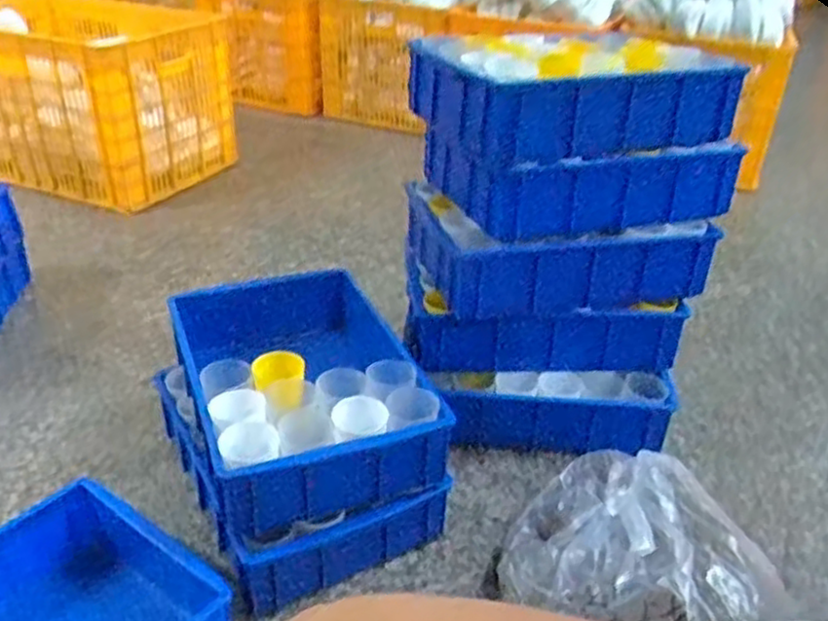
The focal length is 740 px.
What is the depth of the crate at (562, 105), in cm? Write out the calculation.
Edges: (408, 97), (736, 112)
True size ≈ 46.9 cm
Size in pixels = √((736 − 408)² + (112 − 97)²) = 328 px
Depth = focal length × true size / size in pixels = 740 × 46.9 / 328 = 105.8 cm
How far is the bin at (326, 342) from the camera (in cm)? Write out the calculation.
Edges: (275, 276), (348, 512)
True size ≈ 31.2 cm
Size in pixels = √((348 − 275)² + (512 − 276)²) = 247 px
Depth = focal length × true size / size in pixels = 740 × 31.2 / 247 = 93.5 cm
